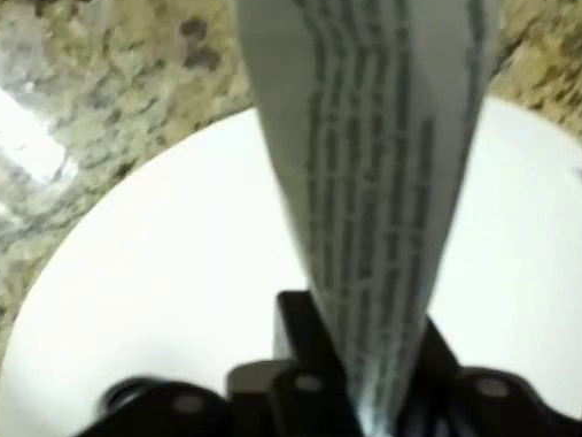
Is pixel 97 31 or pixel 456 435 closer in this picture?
pixel 456 435

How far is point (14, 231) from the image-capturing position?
0.981 ft

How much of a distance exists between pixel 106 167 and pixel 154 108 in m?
0.028

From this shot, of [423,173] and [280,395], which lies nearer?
[280,395]

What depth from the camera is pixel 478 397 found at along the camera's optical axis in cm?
12.7

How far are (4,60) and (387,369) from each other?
0.596 feet

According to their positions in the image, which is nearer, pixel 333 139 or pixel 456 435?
pixel 456 435

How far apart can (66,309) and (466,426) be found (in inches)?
9.04

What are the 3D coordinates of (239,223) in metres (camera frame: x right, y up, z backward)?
(-0.021, -0.002, -0.334)

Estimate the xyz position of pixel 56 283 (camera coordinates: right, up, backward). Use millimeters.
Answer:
(-90, -25, -315)

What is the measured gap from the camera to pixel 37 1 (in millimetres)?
266

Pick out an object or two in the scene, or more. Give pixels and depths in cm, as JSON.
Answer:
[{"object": "white tube", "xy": [366, 66], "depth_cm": 14.8}, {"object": "sink", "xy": [161, 285], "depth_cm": 33.4}]

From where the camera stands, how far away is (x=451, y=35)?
0.146 m

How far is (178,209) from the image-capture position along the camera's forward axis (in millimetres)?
320

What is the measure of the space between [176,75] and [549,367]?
10.44 inches

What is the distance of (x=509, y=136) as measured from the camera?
36.5 centimetres

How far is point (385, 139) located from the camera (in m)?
0.149

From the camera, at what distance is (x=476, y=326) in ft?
1.362
